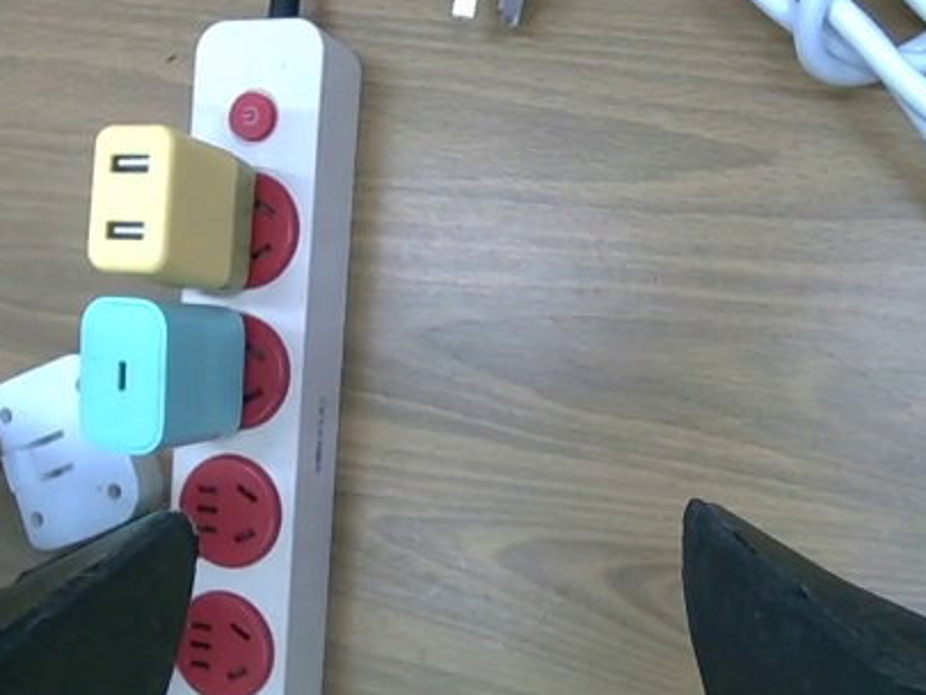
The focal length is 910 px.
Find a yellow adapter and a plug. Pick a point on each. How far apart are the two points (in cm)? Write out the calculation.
Yellow adapter: pixel (170, 193), depth ≈ 23.9 cm
Plug: pixel (158, 360), depth ≈ 24.1 cm
Offset across the image ≈ 4.4 cm
Depth offset = 24.1 − 23.9 = 0.2 cm
Total distance = √(offset across the image² + depth offset²) = √(4.4² + 0.2²) = 4.4 cm
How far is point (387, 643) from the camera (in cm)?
30.8
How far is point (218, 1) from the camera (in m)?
0.317
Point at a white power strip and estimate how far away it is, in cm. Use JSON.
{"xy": [275, 85], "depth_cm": 28.0}
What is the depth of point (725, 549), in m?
0.123
